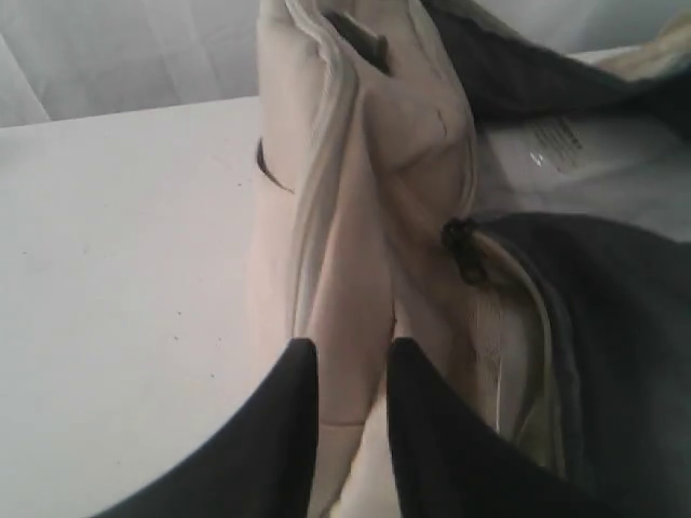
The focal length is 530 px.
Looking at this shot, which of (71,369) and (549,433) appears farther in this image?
(71,369)

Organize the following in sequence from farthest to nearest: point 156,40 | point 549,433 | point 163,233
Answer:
point 156,40 → point 163,233 → point 549,433

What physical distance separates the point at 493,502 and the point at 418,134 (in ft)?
0.523

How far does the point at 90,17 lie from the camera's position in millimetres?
686

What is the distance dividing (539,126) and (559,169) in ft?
0.120

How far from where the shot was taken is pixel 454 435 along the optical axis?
81 mm

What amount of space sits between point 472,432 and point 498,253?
14.9cm

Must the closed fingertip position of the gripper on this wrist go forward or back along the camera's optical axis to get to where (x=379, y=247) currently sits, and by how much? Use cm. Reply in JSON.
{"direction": "forward", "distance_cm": 7.1}

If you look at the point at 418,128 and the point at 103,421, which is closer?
the point at 418,128

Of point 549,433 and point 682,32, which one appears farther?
point 682,32

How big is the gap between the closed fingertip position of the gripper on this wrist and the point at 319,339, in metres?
0.063

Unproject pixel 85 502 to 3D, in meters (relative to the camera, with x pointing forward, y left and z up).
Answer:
(0.281, 0.135, -0.140)

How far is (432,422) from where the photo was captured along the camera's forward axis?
0.093 m

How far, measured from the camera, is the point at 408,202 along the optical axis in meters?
0.218

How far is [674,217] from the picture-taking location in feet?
1.077

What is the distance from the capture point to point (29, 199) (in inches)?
22.05

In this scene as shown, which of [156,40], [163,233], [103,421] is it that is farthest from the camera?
[156,40]

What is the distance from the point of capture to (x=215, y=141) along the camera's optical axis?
61.2cm

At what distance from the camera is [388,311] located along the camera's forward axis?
185 mm

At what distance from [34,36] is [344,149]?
0.692 meters

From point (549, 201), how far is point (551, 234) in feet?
0.414

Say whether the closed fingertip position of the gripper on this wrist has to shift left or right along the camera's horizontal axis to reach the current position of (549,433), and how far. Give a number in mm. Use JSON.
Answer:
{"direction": "right", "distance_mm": 75}

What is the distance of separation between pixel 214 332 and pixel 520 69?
0.271 meters

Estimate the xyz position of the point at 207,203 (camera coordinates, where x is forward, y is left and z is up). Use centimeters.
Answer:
(50.8, 13.0, 3.0)

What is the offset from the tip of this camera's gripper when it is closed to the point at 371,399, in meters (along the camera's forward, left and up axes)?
(0.077, -0.009, -0.029)

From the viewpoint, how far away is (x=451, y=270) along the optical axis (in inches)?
9.44

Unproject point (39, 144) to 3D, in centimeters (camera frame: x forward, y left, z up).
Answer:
(67.1, 38.1, 11.4)
